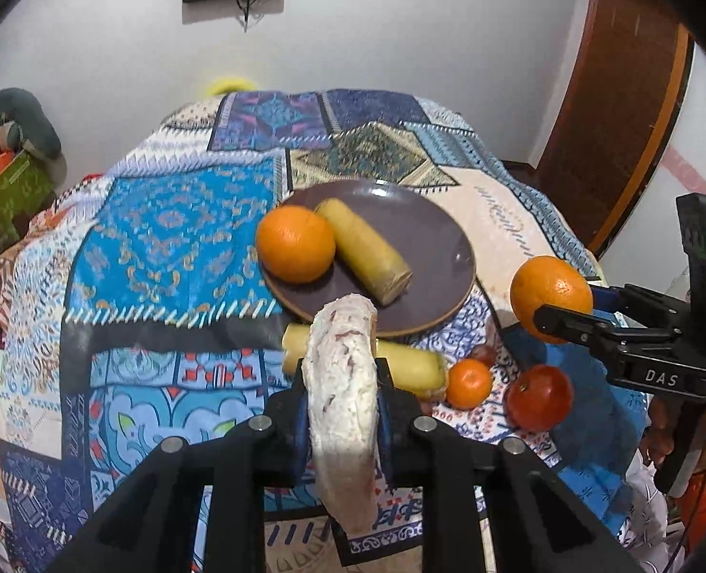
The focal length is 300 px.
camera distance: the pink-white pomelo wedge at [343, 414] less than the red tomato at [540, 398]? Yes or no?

Yes

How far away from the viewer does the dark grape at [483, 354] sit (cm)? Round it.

Approx. 20 cm

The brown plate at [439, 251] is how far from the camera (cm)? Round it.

Approx. 28 cm

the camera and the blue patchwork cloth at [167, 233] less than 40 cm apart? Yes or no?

Yes

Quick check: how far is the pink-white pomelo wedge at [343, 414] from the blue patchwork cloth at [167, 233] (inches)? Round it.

Approx. 10 in

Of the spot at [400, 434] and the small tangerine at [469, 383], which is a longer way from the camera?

The small tangerine at [469, 383]

